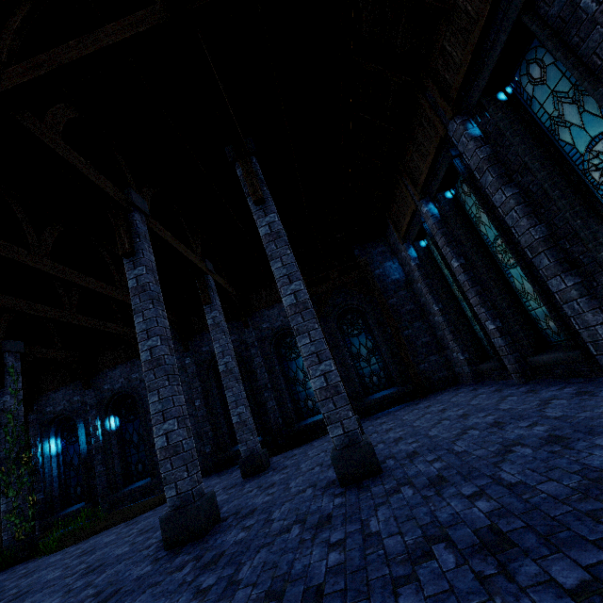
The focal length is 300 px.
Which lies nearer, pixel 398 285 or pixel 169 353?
pixel 169 353

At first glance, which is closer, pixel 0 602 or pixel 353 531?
pixel 353 531

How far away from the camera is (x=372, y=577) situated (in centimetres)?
240

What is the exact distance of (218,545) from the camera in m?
4.29

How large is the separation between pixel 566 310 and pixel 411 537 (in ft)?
16.5

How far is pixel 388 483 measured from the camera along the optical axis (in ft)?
13.9

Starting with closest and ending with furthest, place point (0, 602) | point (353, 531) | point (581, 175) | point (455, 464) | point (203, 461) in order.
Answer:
point (353, 531) → point (455, 464) → point (581, 175) → point (0, 602) → point (203, 461)

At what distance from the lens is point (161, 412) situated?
5582 mm

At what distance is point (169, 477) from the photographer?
5.25m

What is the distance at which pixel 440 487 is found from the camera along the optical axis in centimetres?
352

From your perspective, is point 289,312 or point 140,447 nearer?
point 289,312

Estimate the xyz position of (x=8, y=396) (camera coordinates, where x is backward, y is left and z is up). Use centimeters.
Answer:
(-1046, 1018, -329)

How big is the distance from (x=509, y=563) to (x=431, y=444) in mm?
3515

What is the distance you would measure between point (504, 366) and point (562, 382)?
228 centimetres

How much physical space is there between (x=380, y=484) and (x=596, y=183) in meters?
5.58

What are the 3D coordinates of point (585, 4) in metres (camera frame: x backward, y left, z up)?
(-3.48, -3.28, 3.44)

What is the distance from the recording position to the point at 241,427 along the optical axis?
915 cm

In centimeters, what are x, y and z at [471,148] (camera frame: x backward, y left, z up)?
(-621, -351, 316)

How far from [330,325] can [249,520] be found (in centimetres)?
909

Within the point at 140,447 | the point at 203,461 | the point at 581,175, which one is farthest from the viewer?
the point at 140,447

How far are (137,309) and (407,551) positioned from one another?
598cm

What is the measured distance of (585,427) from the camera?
3682 millimetres

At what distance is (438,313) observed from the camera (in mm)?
11234
